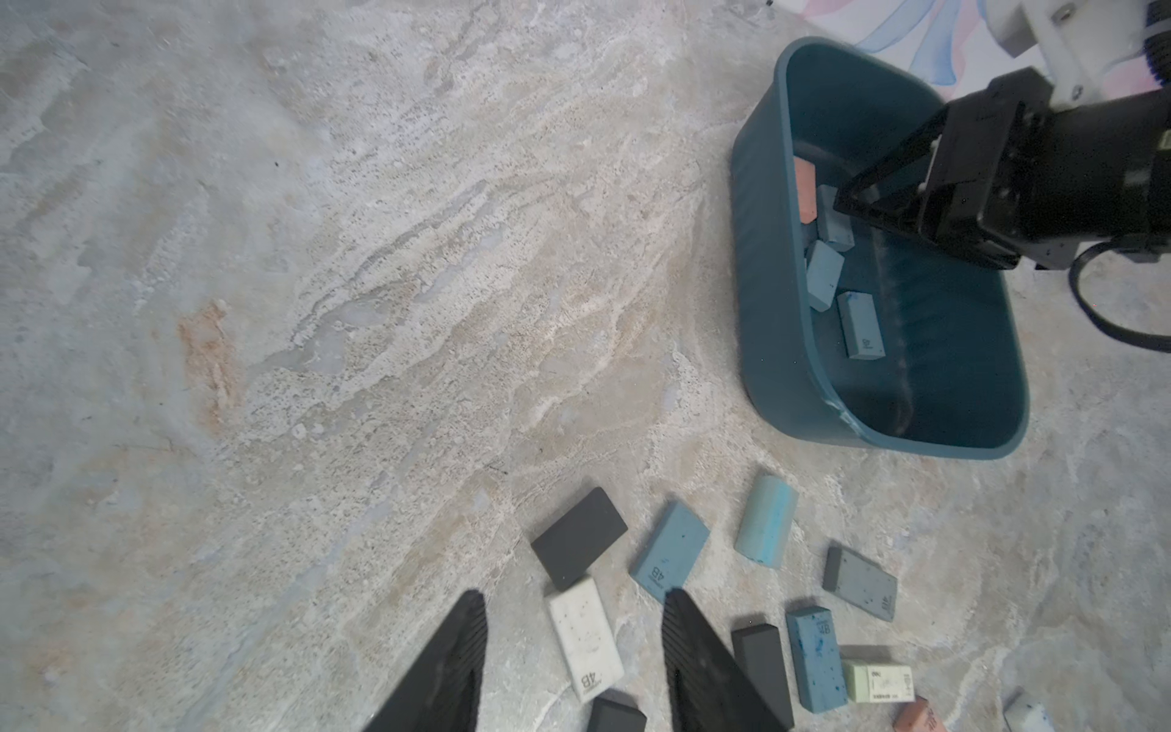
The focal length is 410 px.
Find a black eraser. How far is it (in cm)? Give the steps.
Location: (580, 538)
Edge pixels: (545, 570), (615, 508)
Size in pixels = sqrt((615 - 545)^2 + (570 - 508)^2) = 94 px
True size ≈ 4.4 cm
Depth = focal length * true size / size in pixels = 410 * 4.4 / 94 = 19.2 cm
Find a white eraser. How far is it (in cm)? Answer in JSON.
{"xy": [587, 635], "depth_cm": 19.3}
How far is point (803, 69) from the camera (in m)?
0.270
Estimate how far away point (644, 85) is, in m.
0.296
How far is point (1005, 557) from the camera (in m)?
0.293
